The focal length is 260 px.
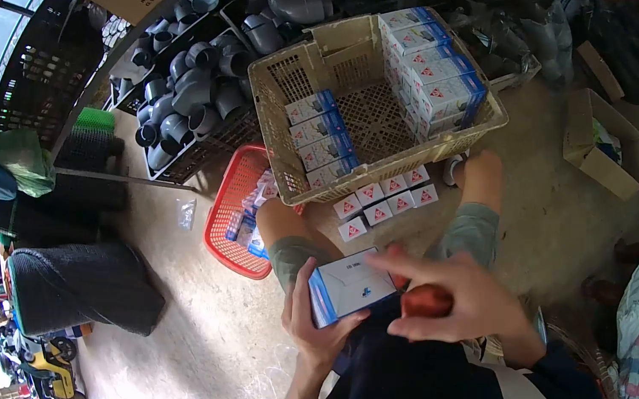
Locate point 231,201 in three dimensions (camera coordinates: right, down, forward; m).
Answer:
(-0.352, 0.006, 1.010)

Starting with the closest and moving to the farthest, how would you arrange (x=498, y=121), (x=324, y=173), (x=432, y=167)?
(x=498, y=121)
(x=324, y=173)
(x=432, y=167)

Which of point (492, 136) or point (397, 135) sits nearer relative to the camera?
point (397, 135)

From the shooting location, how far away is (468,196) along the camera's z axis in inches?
19.49

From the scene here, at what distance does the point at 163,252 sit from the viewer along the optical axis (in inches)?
49.01

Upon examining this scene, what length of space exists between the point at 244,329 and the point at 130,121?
147.3 centimetres

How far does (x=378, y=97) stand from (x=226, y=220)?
2.377 ft

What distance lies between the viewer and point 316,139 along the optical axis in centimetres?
64.4

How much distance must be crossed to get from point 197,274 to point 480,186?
1255 mm

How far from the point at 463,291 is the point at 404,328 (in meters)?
0.061

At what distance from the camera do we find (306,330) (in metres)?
0.260

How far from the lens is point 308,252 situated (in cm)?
60.4

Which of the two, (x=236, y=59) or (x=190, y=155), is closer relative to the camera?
(x=236, y=59)

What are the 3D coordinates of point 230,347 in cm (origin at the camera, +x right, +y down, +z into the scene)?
(-44.9, 73.1, 109.7)

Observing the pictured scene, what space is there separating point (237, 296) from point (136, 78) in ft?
3.240

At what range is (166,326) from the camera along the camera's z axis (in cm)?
121.3

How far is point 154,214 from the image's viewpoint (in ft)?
4.181

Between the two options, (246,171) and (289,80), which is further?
(246,171)

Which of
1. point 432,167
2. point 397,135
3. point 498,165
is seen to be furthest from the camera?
point 432,167

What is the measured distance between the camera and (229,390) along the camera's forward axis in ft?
3.565

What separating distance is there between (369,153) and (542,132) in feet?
3.082

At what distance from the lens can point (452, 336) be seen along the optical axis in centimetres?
18.4

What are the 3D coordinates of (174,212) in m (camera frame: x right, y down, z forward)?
(-0.764, 0.051, 1.226)
